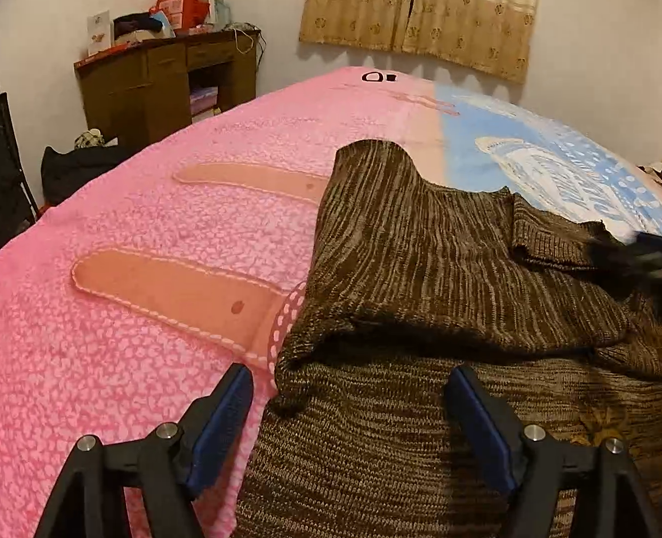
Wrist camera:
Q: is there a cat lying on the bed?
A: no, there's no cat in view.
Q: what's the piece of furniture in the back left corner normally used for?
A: it looks like a wooden desk, so it's normally for working at and keeping things on or in.
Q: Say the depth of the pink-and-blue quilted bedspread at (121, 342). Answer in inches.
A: 4.5 inches
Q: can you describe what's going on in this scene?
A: a brown knit garment is lying partly folded on a bed with a colorful pink and blue cover, and two dark gripper jaws reach in from the bottom. behind the bed there's a cluttered wooden desk in the corner and a short tan curtain on a pale wall.
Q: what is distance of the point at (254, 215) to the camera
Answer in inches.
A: 7.0 inches
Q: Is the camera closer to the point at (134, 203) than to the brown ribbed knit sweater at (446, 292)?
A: no
